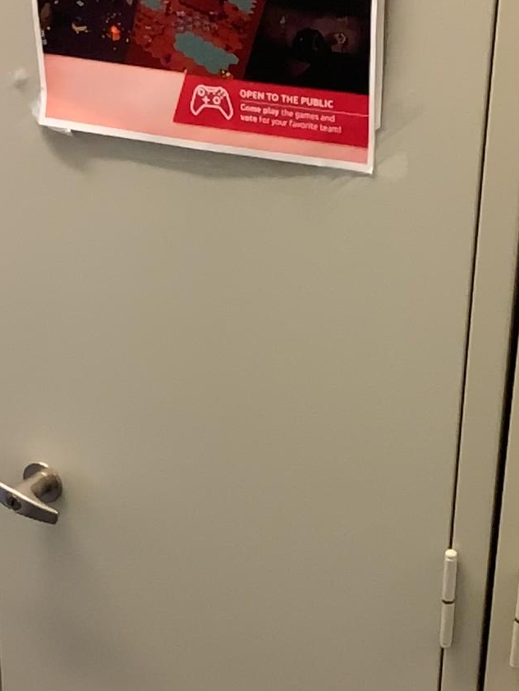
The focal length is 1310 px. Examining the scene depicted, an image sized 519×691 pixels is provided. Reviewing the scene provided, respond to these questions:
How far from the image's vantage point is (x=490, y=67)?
91cm

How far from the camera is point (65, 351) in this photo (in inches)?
46.5

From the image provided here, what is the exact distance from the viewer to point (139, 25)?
1019 millimetres

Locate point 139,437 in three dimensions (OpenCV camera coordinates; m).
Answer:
(-0.11, 0.08, 1.17)

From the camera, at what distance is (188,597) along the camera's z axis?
1.21 m

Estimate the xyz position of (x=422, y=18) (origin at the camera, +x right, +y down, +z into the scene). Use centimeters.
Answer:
(12, -23, 92)

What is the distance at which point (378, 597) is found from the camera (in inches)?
43.8

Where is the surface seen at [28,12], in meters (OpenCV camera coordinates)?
(-0.19, -0.27, 1.07)

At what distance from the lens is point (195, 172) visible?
1050 millimetres

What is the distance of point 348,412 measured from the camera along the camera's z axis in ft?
3.49

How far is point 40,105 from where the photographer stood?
3.58 feet

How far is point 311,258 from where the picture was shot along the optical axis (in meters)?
1.03
